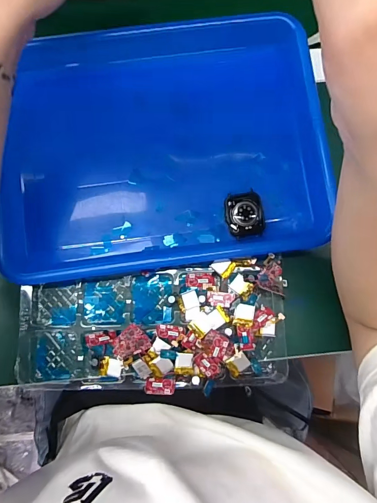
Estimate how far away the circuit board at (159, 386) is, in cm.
33.4
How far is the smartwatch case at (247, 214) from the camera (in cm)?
35.0
